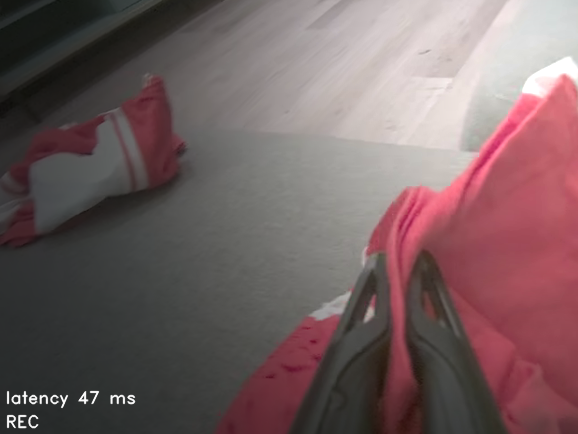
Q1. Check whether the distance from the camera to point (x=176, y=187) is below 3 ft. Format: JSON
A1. {"result": true}

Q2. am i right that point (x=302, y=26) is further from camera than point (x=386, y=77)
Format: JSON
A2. {"result": true}

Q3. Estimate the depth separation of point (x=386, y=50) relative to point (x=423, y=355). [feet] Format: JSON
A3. {"result_ft": 4.3}

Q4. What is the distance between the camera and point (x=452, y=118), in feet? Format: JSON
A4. {"result_ft": 3.3}

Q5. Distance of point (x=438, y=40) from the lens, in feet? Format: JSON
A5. {"result_ft": 4.3}

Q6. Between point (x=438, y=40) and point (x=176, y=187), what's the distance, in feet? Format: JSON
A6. {"result_ft": 3.8}

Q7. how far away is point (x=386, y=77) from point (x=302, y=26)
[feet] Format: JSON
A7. {"result_ft": 2.2}

